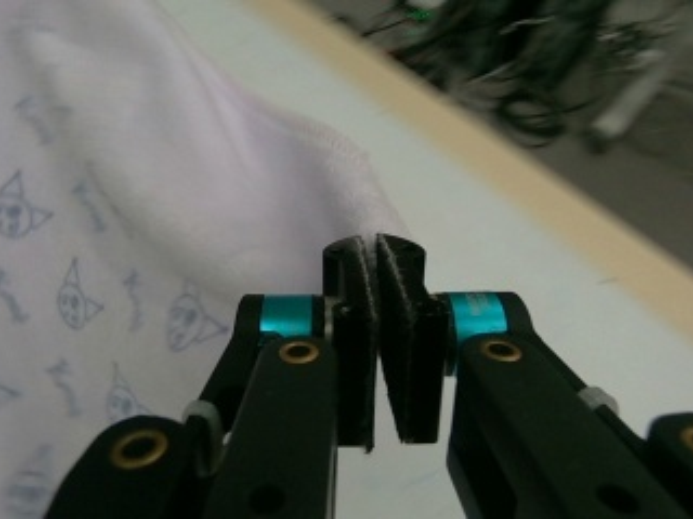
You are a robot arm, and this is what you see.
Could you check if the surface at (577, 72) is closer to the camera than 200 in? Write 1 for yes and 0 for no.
1
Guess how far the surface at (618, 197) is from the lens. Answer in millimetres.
1290 mm
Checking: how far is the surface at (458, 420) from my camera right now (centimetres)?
7.5 cm
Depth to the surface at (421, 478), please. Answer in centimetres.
22.4 cm
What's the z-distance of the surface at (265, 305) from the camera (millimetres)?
86 mm
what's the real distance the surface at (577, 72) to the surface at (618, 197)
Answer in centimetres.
57.5 cm
